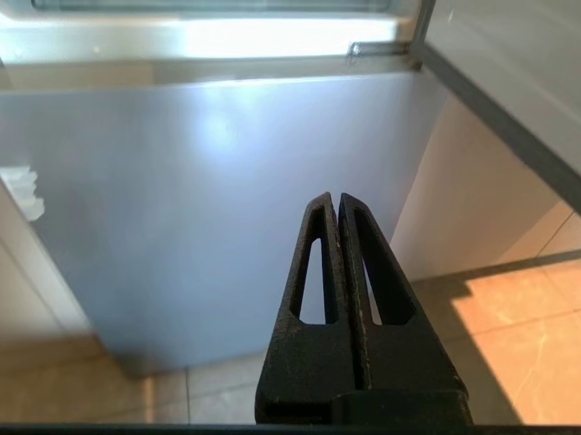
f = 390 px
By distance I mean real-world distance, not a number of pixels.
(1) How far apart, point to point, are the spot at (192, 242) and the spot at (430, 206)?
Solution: Approximately 51.7 centimetres.
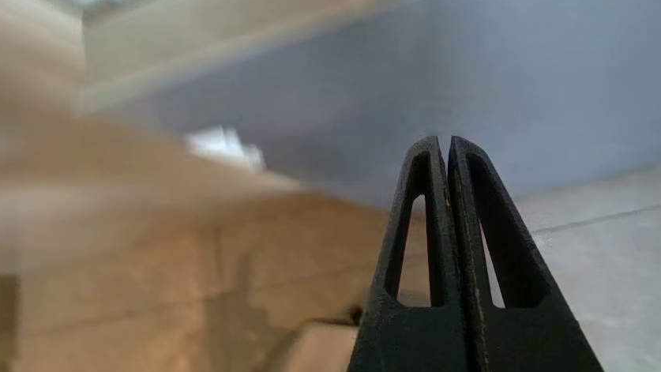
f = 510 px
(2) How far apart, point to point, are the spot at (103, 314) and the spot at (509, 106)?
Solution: Approximately 118.4 centimetres.
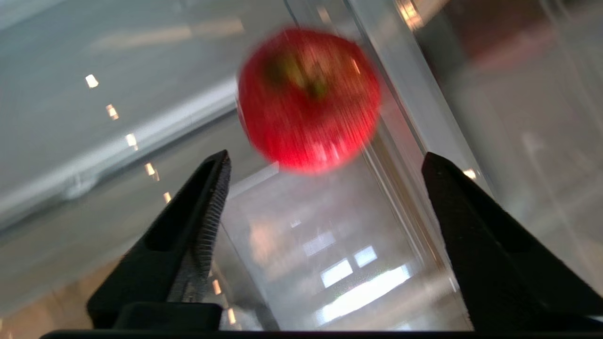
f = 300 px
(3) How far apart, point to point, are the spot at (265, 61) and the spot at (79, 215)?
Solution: Approximately 23.0 centimetres.
